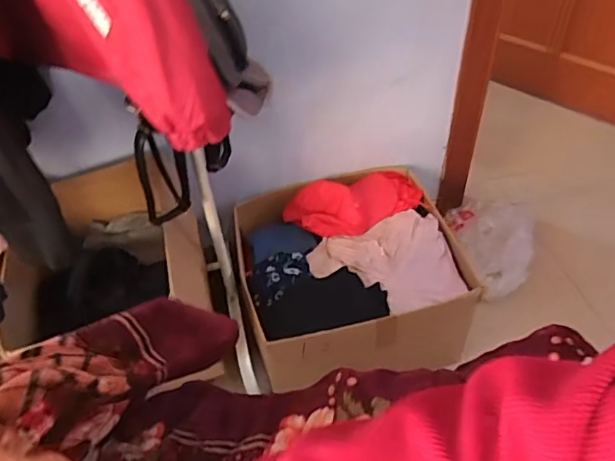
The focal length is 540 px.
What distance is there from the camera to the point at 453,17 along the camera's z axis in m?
1.277

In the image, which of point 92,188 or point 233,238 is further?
point 233,238

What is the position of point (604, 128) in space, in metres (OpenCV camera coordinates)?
(1.019, -0.350, 1.852)

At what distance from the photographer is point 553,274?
140.6 cm

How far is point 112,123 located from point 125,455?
0.756 meters

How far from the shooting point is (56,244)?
2.388ft

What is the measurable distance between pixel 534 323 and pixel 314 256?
0.588 m

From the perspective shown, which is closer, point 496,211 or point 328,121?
point 328,121

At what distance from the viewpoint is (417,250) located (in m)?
1.220

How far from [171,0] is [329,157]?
0.903 m

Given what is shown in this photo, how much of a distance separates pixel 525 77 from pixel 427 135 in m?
0.769

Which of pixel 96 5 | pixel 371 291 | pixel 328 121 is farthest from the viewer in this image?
pixel 328 121

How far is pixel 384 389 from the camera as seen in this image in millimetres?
607

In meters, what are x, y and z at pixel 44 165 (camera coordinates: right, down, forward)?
(-0.535, -0.133, 1.098)

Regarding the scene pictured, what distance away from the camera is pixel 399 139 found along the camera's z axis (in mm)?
1373

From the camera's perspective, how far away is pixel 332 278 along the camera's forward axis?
47.33 inches

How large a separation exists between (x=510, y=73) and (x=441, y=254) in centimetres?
103.7

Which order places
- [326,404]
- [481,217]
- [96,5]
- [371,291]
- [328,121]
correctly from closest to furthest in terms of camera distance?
[96,5]
[326,404]
[371,291]
[328,121]
[481,217]

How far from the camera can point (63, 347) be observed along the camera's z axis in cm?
40.1

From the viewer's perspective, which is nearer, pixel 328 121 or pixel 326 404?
pixel 326 404

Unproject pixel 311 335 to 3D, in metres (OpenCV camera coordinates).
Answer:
(0.008, 0.207, 1.065)

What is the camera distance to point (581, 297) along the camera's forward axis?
137.4 cm

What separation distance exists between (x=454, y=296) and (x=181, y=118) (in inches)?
30.93
